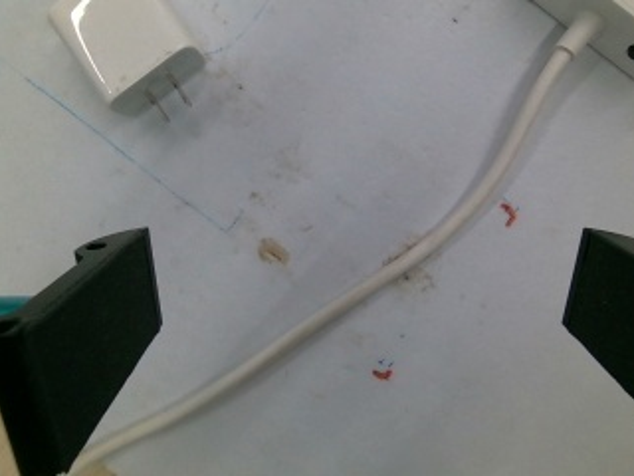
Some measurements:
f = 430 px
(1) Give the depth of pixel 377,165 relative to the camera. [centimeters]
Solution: 20.4 cm
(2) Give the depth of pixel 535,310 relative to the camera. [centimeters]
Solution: 20.3 cm
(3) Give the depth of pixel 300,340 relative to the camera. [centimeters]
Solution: 21.0 cm
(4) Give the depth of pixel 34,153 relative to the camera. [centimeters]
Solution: 21.4 cm
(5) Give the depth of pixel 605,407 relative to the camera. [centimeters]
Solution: 20.4 cm
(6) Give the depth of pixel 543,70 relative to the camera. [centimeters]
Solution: 18.7 cm
